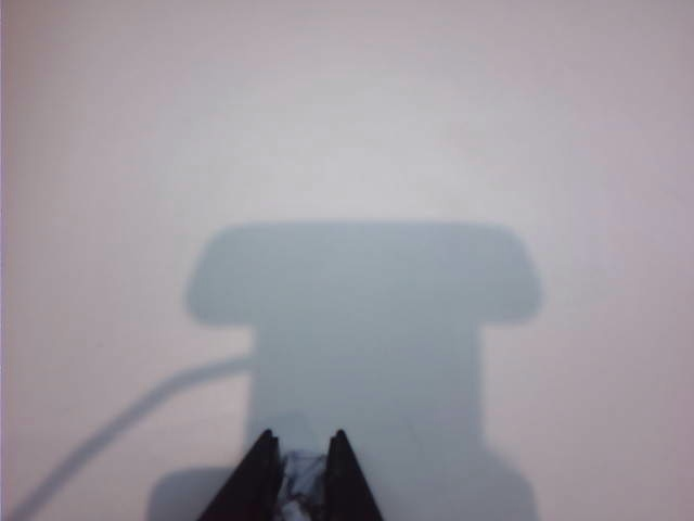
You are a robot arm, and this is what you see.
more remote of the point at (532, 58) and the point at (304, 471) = point at (532, 58)
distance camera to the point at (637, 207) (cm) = 12.9
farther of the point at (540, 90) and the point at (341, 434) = point at (540, 90)
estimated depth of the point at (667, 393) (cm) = 11.8
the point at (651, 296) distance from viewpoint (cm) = 12.3
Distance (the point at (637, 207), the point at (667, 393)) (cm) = 4.7
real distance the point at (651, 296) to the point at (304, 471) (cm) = 9.4
